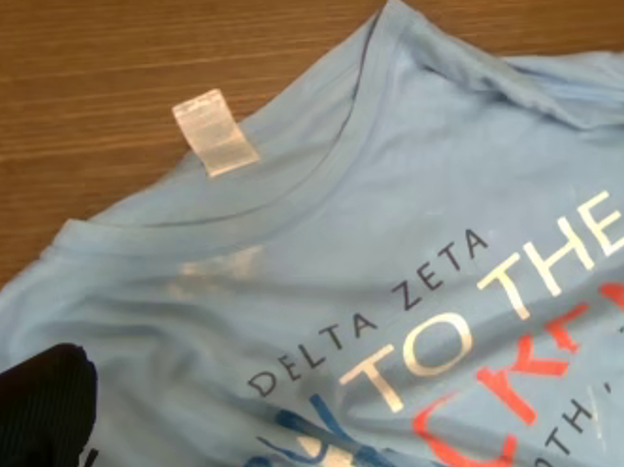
(1) For a two-finger grasp, how wide is the small white rectangular label located at 208,125? (Unit: cm)
Solution: 2.6
(2) Okay, and how long is the small white rectangular label located at 208,125? (Unit: cm)
Solution: 4.4
(3) Estimate the camera's range to the small white rectangular label located at 208,125. (Unit: cm)
Solution: 32.4
